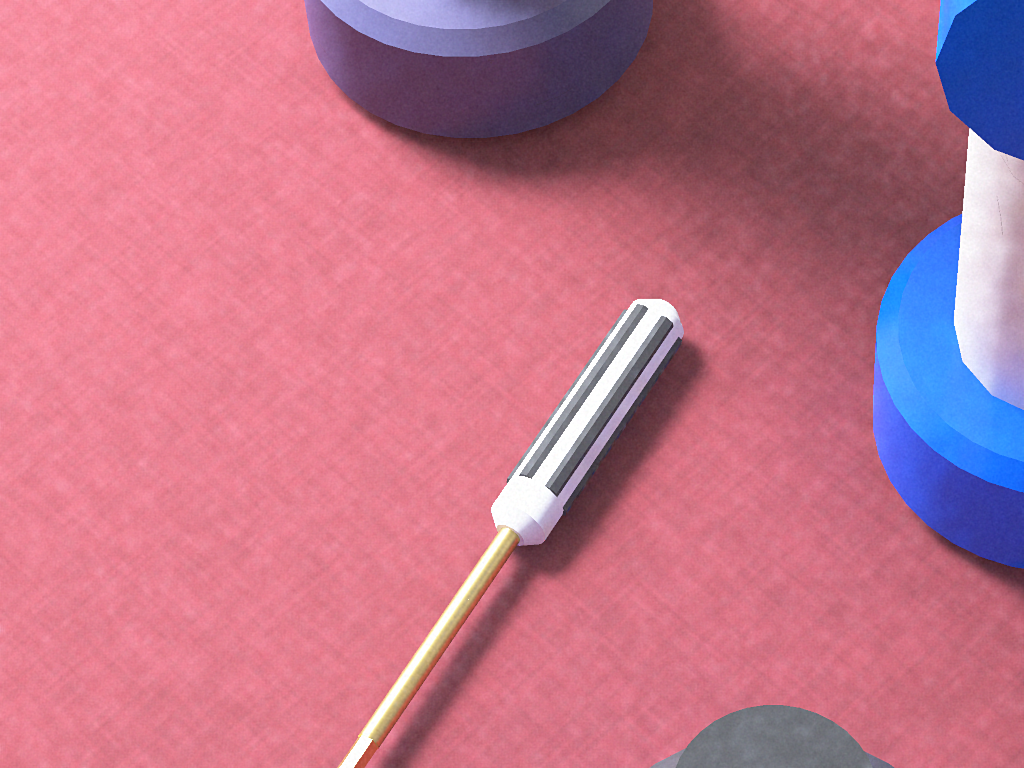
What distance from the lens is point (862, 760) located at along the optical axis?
1.601 ft

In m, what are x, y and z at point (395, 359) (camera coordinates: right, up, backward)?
(-0.024, 0.005, -0.693)

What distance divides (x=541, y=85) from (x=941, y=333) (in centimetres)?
11.2

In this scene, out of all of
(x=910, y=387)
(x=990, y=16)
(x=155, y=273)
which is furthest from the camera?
(x=155, y=273)

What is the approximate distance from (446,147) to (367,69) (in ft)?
0.083

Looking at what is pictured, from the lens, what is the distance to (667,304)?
683 millimetres

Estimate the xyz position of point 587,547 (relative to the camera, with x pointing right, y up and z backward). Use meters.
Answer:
(0.015, -0.032, -0.665)

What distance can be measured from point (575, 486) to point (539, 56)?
96mm

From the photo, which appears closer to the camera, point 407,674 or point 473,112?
point 407,674

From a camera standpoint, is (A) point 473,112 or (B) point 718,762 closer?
(B) point 718,762

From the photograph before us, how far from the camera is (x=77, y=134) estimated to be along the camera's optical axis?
73.2 cm

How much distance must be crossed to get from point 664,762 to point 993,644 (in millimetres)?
134

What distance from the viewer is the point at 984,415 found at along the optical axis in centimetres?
63.5

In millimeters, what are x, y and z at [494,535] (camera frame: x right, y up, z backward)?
(-3, -30, -668)

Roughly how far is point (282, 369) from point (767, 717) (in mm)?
224

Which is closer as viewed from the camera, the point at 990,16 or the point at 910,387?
the point at 990,16

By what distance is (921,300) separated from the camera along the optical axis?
2.134ft

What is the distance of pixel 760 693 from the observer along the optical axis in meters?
0.644

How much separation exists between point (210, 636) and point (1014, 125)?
200 mm

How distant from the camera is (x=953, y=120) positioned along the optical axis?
0.719 meters

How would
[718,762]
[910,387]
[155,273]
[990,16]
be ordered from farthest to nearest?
1. [155,273]
2. [910,387]
3. [990,16]
4. [718,762]

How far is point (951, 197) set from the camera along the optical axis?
707 mm

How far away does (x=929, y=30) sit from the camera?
733mm
